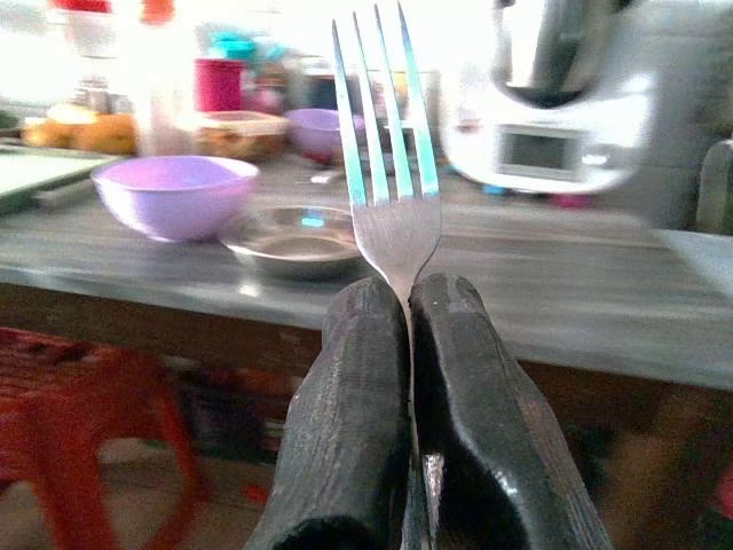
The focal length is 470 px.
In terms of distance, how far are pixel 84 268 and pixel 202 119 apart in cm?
40.5

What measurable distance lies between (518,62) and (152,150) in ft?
1.810

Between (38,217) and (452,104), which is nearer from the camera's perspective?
(38,217)

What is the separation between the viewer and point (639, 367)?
0.320 meters

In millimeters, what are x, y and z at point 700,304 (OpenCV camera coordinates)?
(289, 32, 395)

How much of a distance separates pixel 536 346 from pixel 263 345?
209 millimetres

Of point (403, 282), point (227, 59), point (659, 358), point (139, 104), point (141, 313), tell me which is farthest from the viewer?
point (227, 59)

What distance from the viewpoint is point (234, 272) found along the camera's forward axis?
1.335 ft

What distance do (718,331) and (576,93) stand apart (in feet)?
1.478

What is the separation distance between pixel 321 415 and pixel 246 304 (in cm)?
31.7

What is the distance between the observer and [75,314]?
40.4cm

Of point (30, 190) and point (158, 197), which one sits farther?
point (30, 190)

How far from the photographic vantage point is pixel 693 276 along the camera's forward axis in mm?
449

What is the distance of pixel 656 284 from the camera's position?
0.428 meters

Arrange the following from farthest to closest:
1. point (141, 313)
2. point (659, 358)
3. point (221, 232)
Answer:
point (221, 232) → point (141, 313) → point (659, 358)

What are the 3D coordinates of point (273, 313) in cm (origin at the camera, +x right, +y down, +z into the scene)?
(-7.0, 3.6, 35.8)

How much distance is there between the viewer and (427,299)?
0.084 meters

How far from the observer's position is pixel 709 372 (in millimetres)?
311

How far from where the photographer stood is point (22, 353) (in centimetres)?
72.4

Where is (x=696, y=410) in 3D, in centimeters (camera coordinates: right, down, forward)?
(25.1, 10.8, 34.6)

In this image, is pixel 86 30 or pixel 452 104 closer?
pixel 452 104

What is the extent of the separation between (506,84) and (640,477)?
55.8 centimetres

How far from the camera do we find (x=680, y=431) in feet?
1.186
